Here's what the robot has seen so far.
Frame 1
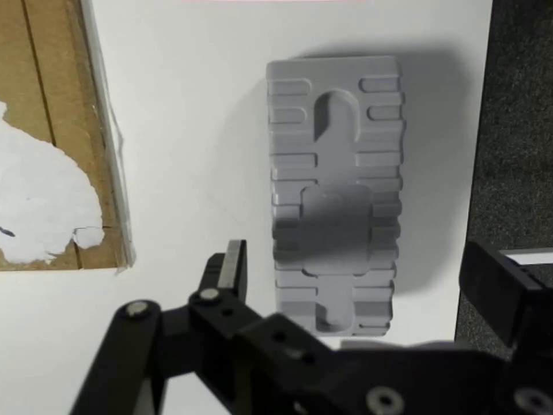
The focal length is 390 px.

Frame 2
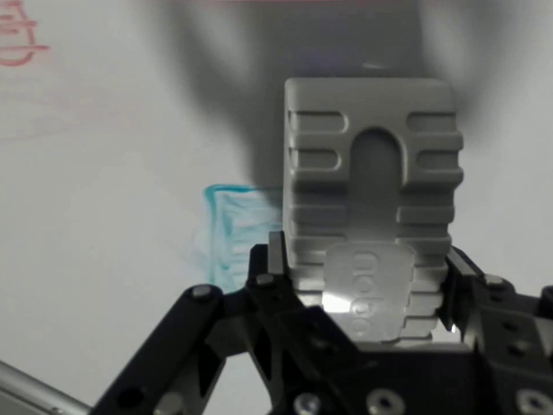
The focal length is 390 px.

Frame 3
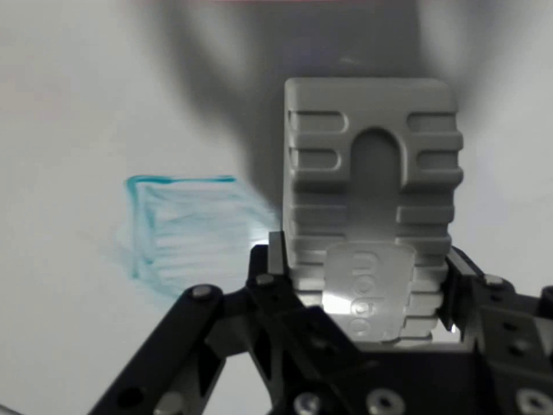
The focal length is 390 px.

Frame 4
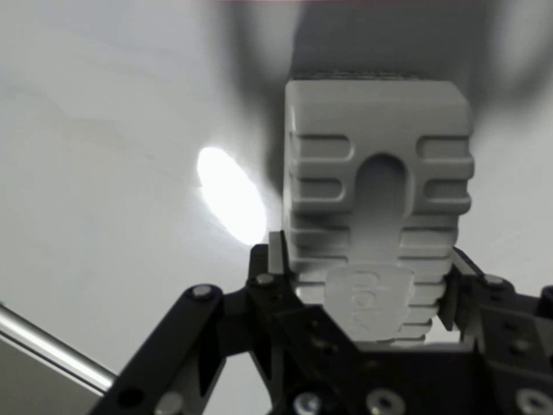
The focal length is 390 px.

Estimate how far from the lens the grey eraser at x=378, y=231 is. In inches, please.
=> 5.1
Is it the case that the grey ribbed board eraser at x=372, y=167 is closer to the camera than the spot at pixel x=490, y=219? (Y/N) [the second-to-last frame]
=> Y
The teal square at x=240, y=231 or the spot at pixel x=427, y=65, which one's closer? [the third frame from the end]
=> spot at pixel x=427, y=65
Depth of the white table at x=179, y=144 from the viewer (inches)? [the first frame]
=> 8.3
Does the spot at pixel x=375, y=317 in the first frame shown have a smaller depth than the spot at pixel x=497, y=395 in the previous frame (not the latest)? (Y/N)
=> N
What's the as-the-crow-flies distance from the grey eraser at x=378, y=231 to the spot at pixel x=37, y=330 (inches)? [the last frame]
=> 8.4
